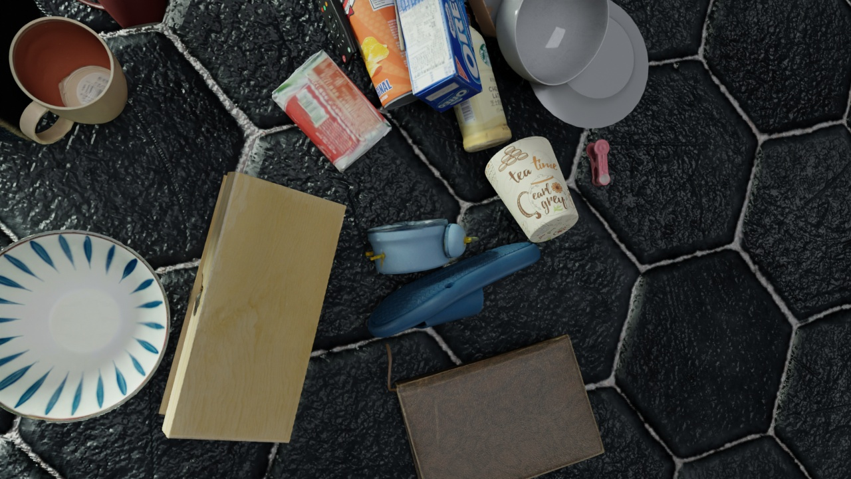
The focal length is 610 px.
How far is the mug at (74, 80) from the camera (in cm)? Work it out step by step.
Edges: (51, 16), (51, 144)
Real size ≈ 12.2 cm
Size in pixels = 144 - 16 = 128 px
Depth = focal length * real size / size in pixels = 610 * 12.2 / 128 = 58.1 cm
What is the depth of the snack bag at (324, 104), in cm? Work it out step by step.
Edges: (294, 71), (367, 151)
Real size ≈ 12.0 cm
Size in pixels = sqrt((367 - 294)^2 + (151 - 71)^2) = 108 px
Depth = focal length * real size / size in pixels = 610 * 12.0 / 108 = 67.8 cm
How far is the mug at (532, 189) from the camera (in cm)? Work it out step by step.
Edges: (510, 143), (556, 236)
Real size ≈ 12.0 cm
Size in pixels = sqrt((556 - 510)^2 + (236 - 143)^2) = 104 px
Depth = focal length * real size / size in pixels = 610 * 12.0 / 104 = 70.4 cm
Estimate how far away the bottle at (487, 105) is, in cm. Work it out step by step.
Edges: (470, 28), (504, 143)
Real size ≈ 13.8 cm
Size in pixels = sqrt((504 - 470)^2 + (143 - 28)^2) = 120 px
Depth = focal length * real size / size in pixels = 610 * 13.8 / 120 = 70.2 cm
